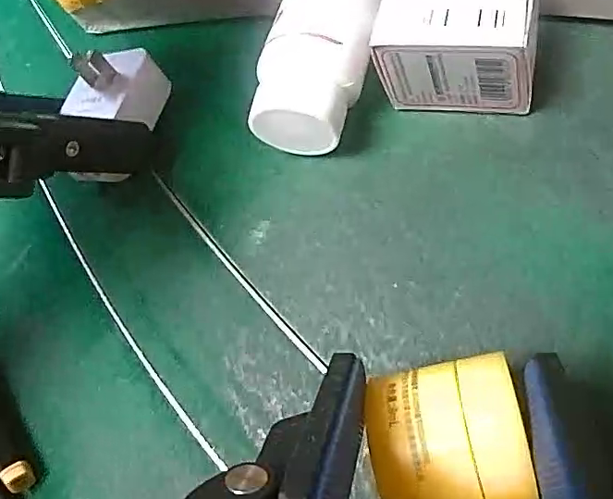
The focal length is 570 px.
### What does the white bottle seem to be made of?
The white bottle seems to be made of plastic.

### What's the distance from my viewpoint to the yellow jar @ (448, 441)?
10.3 cm.

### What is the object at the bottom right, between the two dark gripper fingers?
a yellow round container

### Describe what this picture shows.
A gripper holds a yellow round container over a worn green surface, with a white plug adapter, a white bottle and a small printed box further back.

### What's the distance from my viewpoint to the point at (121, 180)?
22.1 cm.

